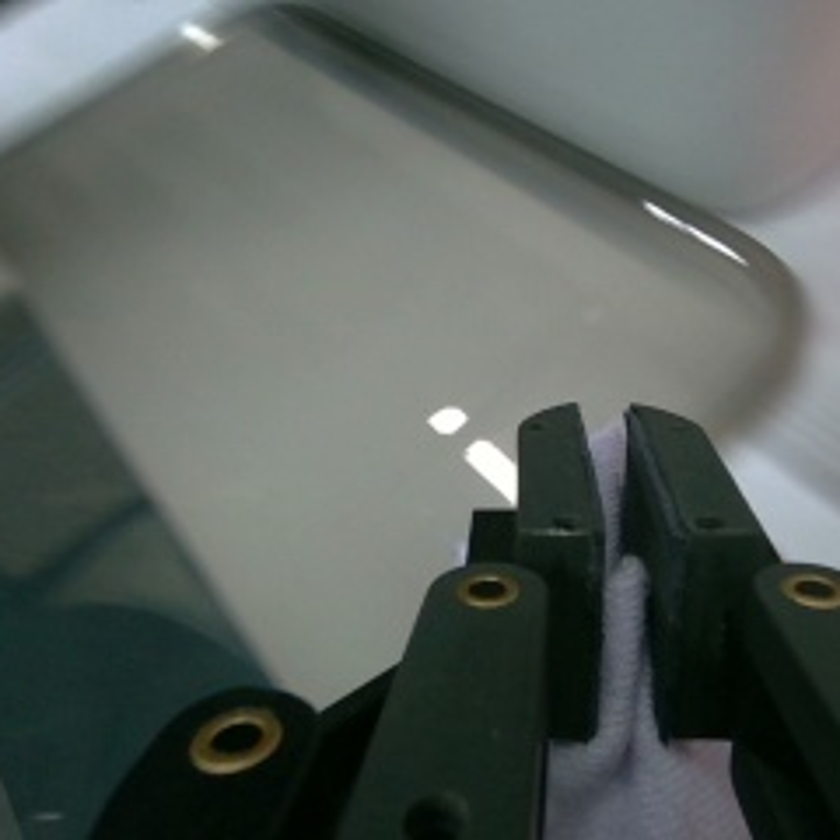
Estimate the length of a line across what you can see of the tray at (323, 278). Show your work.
Real size ~ 16.7 cm
Opposite edges: (123, 454), (578, 152)
Size in pixels = sqrt((578 - 123)**2 + (454 - 152)**2) = 546 px
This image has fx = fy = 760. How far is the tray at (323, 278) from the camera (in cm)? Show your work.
Distance = focal length * real size / size in pixels = 760 * 16.7 / 546 = 23.2 cm
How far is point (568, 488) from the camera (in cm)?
8.9
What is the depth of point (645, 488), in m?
0.094
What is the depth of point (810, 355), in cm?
19.6
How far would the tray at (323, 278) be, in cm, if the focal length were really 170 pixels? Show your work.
Distance = focal length * real size / size in pixels = 170 * 16.7 / 546 = 5.2 cm
